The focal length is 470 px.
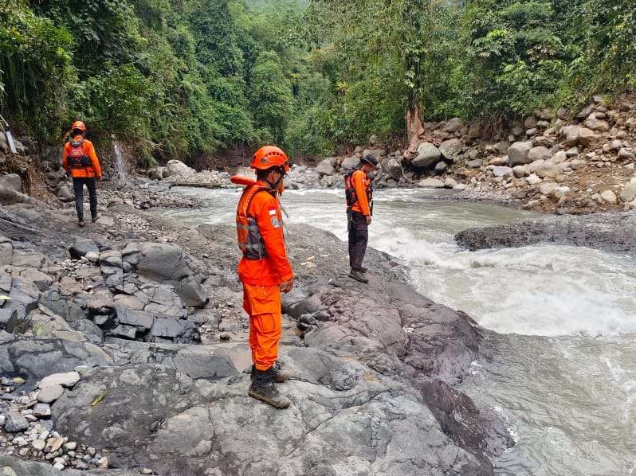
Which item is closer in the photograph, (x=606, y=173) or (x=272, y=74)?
(x=606, y=173)

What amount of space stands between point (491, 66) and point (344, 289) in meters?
15.7

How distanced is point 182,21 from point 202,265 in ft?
106

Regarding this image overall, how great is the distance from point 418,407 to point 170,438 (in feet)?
5.88

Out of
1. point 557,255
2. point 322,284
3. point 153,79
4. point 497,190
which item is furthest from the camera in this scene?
point 153,79

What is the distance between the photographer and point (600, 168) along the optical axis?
13.7 meters

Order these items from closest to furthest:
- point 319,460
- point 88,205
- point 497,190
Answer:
point 319,460
point 88,205
point 497,190

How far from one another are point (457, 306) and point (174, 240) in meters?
4.77

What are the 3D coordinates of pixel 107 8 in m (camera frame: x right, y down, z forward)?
(-6.59, -7.19, 14.08)

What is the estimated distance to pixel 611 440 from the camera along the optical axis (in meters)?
4.01

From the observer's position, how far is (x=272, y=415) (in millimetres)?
3203

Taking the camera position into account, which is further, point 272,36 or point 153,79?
point 272,36

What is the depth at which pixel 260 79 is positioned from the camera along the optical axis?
36268mm

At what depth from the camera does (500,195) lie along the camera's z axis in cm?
1508

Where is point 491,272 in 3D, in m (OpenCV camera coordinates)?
(2.77, 0.55, 7.82)

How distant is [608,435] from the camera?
13.3 ft

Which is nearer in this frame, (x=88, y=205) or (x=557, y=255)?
(x=557, y=255)

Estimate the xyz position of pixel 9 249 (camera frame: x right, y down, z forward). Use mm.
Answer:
(-3709, 140, 5418)

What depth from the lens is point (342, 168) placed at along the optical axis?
77.7 ft

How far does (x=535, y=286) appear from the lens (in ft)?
23.3

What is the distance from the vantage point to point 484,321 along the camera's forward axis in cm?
628

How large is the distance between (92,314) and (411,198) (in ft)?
40.7

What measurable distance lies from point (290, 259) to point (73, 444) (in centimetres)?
521
